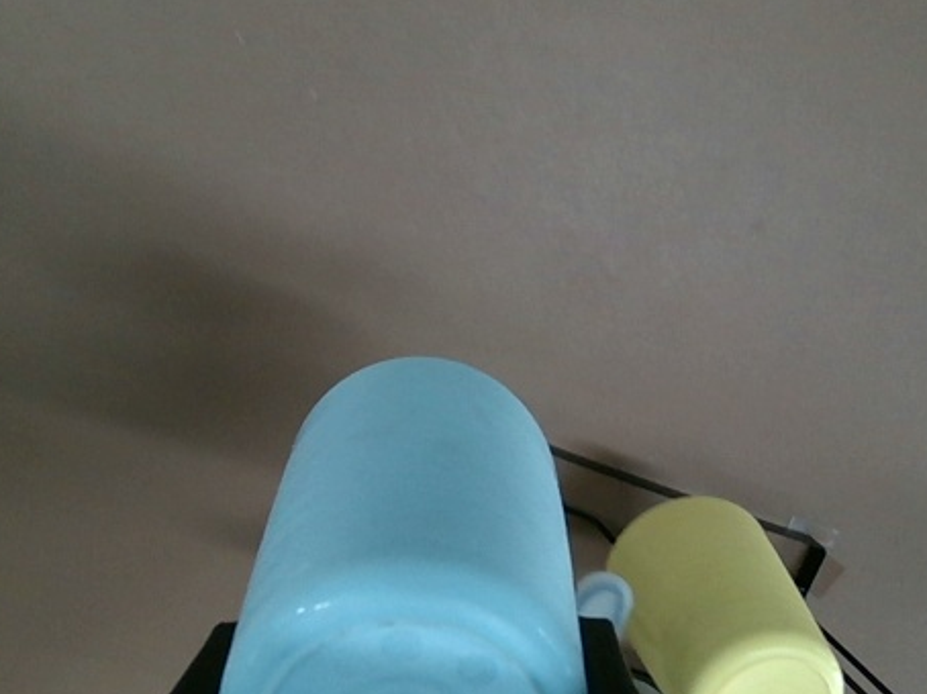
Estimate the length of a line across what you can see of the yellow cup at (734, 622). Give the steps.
True size: about 6.5 cm
Edge pixels: (649, 671), (795, 589)
Size in pixels = sqrt((795 - 649)^2 + (671 - 589)^2) = 167 px
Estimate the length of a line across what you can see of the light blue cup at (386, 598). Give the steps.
True size: about 5.2 cm
Edge pixels: (248, 598), (572, 598)
Size in pixels = 572 - 248 = 324 px
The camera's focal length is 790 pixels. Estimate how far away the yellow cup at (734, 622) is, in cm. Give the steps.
Distance = focal length * true size / size in pixels = 790 * 6.5 / 167 = 30.7 cm
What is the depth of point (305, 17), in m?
0.349
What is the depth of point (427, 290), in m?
0.385
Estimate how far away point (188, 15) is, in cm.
34.3
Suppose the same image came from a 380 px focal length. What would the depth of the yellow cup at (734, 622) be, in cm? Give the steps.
Distance = focal length * true size / size in pixels = 380 * 6.5 / 167 = 14.8 cm
